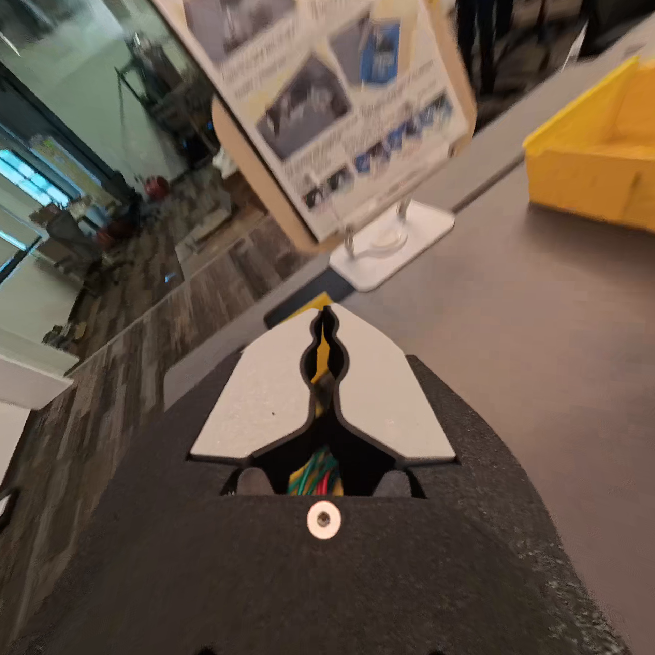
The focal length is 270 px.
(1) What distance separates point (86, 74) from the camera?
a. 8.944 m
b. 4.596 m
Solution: b.
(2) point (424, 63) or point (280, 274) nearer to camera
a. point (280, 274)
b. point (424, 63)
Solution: b.
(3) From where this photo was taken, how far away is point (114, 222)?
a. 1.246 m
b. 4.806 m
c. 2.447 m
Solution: b.
